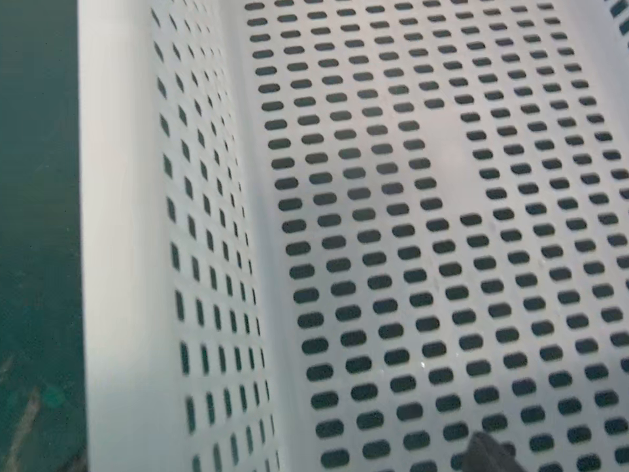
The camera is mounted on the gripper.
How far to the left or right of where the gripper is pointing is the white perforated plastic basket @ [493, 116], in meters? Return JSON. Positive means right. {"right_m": 0.110}
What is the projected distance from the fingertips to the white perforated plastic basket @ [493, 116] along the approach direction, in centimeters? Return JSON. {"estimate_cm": 15.2}
